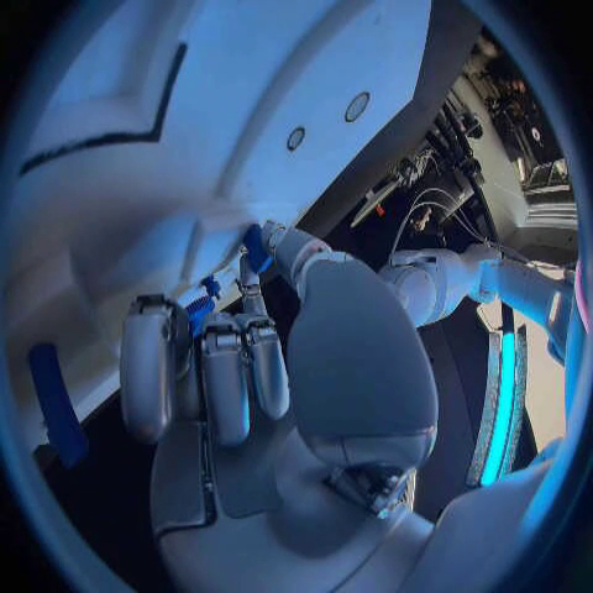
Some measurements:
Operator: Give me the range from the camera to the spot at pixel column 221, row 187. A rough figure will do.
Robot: About 3 inches from the camera.
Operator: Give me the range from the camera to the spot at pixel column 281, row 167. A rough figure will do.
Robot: About 3 inches from the camera.
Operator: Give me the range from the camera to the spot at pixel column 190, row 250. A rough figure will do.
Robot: About 4 inches from the camera.
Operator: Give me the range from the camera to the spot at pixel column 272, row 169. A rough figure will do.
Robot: About 3 inches from the camera.
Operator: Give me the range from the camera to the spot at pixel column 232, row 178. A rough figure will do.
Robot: About 3 inches from the camera.
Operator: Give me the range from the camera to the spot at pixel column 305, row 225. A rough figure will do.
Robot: About 11 inches from the camera.
